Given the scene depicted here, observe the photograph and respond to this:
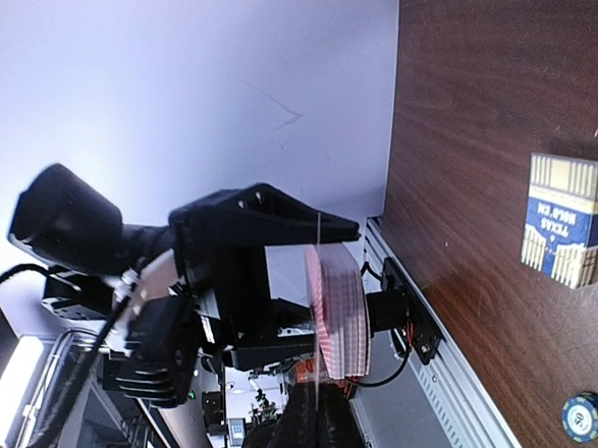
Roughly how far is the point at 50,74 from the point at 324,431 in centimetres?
65.8

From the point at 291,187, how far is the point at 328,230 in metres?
0.461

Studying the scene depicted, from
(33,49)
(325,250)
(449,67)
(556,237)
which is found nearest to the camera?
(325,250)

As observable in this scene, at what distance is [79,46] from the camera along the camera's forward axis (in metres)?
0.443

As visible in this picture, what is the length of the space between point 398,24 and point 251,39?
0.763ft

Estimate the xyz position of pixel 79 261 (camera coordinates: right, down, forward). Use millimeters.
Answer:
(-141, 25, 192)

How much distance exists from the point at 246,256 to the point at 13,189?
653 millimetres

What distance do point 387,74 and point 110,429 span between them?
513.3 centimetres

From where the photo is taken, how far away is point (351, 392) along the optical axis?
0.855 m

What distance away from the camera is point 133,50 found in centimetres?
46.8

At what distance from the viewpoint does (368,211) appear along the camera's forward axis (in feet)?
2.215

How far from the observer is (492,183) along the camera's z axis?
12.03 inches

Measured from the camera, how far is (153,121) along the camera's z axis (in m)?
0.537

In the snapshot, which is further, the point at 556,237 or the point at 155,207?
the point at 155,207

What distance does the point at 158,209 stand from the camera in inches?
24.36

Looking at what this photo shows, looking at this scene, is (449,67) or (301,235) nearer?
(301,235)

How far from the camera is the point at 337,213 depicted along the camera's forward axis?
2.209 feet

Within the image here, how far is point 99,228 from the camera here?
19.6 centimetres

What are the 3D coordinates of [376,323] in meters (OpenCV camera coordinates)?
(0.113, 0.147, 0.489)

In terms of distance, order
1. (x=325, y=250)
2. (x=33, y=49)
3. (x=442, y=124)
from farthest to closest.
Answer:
(x=33, y=49) → (x=442, y=124) → (x=325, y=250)

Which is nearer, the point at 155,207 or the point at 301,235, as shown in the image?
the point at 301,235

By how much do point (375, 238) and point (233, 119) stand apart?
1.123ft

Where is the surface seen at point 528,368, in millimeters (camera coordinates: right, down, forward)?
(213, 137, 255)
